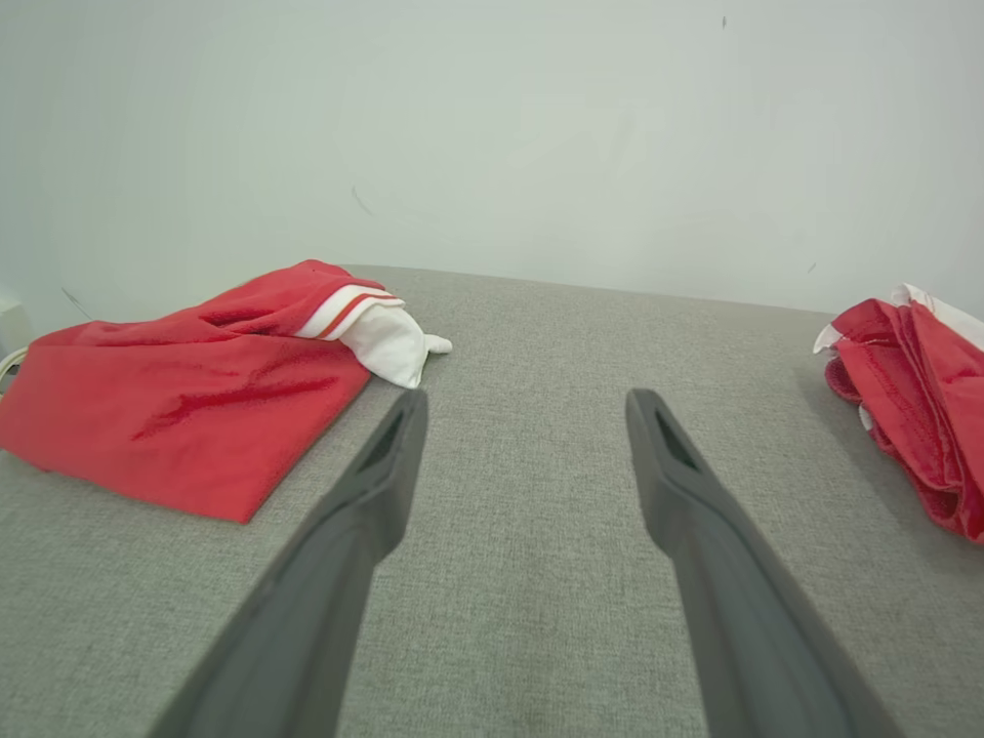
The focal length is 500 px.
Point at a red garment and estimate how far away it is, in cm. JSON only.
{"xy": [172, 408], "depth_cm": 21.6}
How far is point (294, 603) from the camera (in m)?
0.062
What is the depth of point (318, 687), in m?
0.059
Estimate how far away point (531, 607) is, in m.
0.184
